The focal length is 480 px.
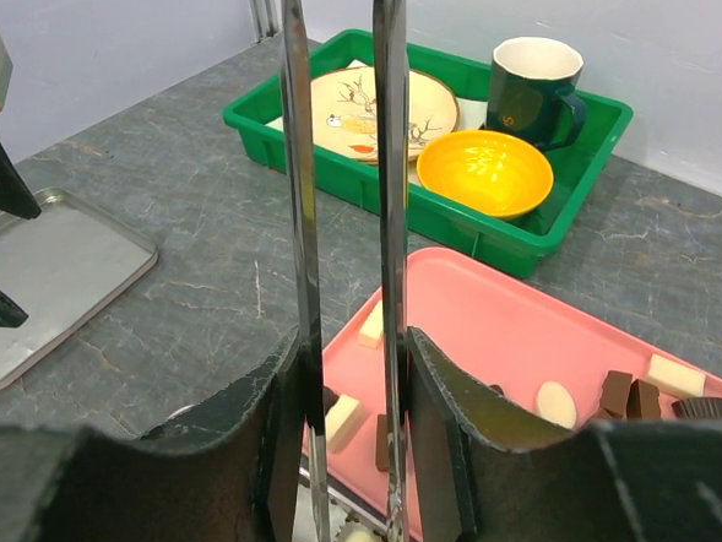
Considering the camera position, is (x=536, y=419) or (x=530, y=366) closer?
(x=536, y=419)

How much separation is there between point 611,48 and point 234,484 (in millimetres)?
594

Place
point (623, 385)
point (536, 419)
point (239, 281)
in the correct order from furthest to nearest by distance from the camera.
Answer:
point (239, 281) → point (623, 385) → point (536, 419)

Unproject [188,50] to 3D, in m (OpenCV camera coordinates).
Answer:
(-0.271, -0.345, 0.748)

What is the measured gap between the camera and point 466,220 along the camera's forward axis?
1.310 feet

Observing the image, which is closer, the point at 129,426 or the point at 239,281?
the point at 129,426

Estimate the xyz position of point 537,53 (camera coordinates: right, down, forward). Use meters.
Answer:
(0.178, -0.219, 0.479)

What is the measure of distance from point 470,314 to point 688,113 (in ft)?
1.11

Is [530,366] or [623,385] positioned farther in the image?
[530,366]

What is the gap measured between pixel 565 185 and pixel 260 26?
60.1cm

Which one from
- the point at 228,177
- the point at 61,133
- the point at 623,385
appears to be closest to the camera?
the point at 623,385

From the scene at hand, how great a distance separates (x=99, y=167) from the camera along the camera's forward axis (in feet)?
1.83

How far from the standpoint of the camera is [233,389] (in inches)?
3.86

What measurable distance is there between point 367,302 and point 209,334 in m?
0.14

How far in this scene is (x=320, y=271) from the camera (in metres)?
0.44

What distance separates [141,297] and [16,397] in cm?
12.0

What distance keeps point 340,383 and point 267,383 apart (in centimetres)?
27.2

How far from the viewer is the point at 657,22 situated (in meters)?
0.47

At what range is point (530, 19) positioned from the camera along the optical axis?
1.790 ft

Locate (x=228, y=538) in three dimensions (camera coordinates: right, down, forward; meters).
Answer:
(-0.018, 0.036, 0.063)

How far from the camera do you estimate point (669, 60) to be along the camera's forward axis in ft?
1.58

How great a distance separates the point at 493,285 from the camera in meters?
0.42

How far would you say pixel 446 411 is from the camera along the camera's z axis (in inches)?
3.34
